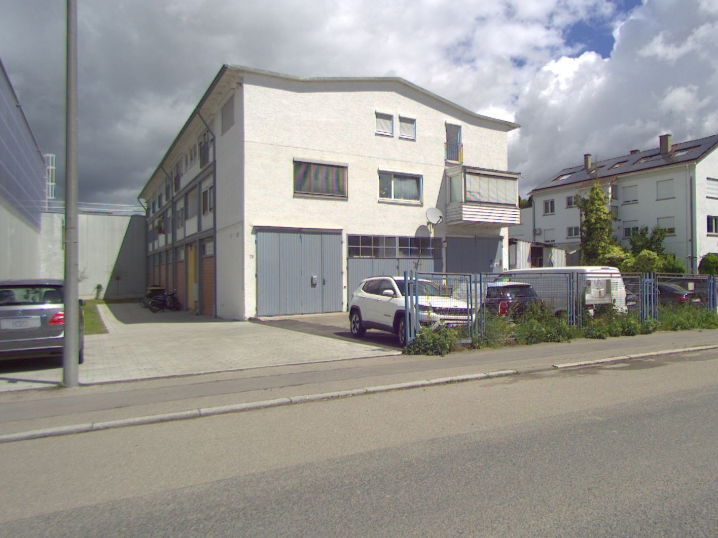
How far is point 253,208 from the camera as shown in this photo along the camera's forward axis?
20041 mm

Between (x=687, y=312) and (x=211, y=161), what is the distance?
20.5m

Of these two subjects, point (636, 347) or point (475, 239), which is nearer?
point (636, 347)

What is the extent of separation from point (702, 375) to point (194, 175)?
1041 inches

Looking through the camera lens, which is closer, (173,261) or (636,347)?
(636,347)

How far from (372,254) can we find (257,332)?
33.3 feet

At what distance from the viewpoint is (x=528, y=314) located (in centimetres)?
1128

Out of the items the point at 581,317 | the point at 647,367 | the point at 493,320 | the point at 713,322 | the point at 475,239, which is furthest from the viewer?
the point at 475,239

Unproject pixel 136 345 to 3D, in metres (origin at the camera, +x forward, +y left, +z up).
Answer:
(11.19, 4.78, -1.58)

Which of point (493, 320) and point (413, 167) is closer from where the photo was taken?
point (493, 320)

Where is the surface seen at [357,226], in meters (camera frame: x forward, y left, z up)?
(22.22, 0.03, 1.83)

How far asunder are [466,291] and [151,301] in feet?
86.2

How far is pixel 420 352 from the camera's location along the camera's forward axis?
9.06 metres

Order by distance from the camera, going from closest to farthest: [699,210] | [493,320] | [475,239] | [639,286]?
[493,320]
[639,286]
[475,239]
[699,210]

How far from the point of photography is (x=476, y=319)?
37.0 feet

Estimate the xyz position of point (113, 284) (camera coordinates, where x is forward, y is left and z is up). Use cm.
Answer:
(5121, 2411, -148)

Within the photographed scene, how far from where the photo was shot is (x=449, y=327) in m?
10.3

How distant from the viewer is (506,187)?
24.7 m

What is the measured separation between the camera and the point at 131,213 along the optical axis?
52.0 meters

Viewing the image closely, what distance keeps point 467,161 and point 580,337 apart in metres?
15.8

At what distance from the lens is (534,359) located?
28.1ft

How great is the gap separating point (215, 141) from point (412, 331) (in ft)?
57.7

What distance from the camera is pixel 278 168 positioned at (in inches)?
808
